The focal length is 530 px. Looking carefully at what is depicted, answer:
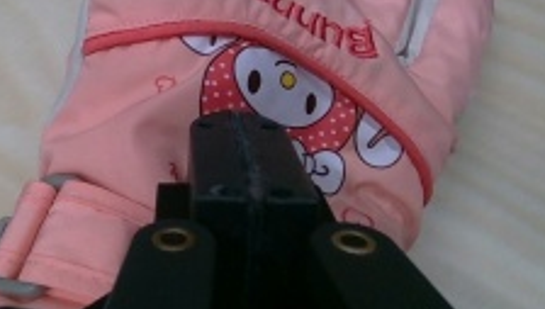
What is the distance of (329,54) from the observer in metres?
0.13

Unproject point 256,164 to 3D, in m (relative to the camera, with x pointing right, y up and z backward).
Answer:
(-0.003, -0.001, -0.087)

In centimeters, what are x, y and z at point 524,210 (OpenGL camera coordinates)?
(6.7, -1.5, -15.9)

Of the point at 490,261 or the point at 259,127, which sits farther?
the point at 490,261

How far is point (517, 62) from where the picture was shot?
0.18 m

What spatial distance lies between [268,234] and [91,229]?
0.109 feet

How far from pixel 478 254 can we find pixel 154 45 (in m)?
0.10

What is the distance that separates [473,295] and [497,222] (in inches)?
0.85

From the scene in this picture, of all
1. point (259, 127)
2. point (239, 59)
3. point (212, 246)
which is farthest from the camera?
point (239, 59)

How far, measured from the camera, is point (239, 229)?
0.08 meters

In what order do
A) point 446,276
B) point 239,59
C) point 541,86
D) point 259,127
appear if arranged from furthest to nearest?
point 541,86, point 446,276, point 239,59, point 259,127

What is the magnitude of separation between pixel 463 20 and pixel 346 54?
0.04 meters

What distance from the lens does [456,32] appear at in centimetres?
15.1

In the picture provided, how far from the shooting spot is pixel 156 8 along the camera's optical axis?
0.401 ft

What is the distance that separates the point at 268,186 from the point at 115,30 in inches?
2.48

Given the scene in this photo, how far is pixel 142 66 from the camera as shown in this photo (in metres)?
0.12

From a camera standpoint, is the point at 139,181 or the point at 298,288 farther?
the point at 139,181

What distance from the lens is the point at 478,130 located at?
0.547 feet

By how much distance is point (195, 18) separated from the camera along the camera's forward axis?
12.2cm

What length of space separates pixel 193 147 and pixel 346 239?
0.100 ft

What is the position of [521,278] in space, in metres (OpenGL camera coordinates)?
(0.063, -0.031, -0.151)

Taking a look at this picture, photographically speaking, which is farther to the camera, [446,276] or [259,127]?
[446,276]

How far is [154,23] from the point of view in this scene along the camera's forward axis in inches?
4.73
